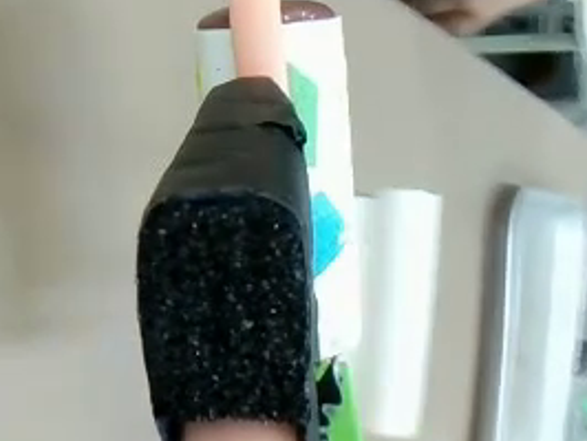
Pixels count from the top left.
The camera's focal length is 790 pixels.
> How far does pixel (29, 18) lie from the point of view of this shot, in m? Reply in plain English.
It's about 0.268 m away.
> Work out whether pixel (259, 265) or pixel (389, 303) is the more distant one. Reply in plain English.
Farther: pixel (389, 303)
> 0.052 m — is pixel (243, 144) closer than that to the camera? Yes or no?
no
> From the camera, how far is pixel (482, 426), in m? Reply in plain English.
Close to 0.731 m.
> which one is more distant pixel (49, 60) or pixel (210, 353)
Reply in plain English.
Farther: pixel (49, 60)
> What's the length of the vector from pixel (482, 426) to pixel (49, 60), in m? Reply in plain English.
About 0.586 m apart.
